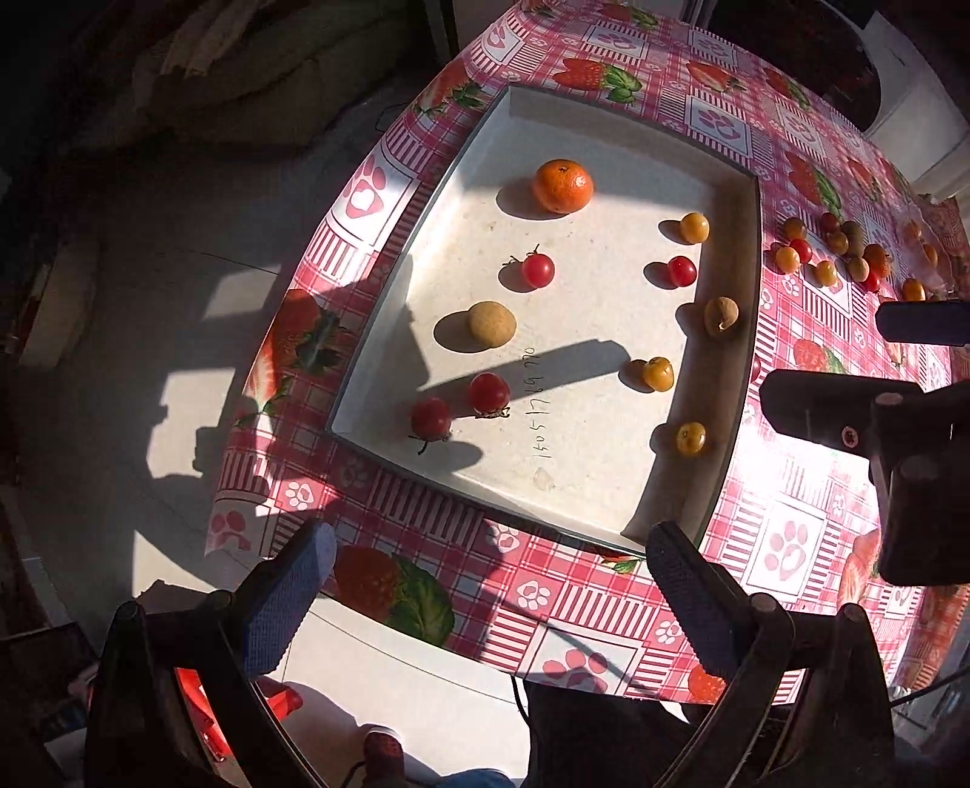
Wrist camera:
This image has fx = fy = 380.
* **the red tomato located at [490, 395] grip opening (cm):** 2.2
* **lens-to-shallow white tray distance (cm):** 21.1
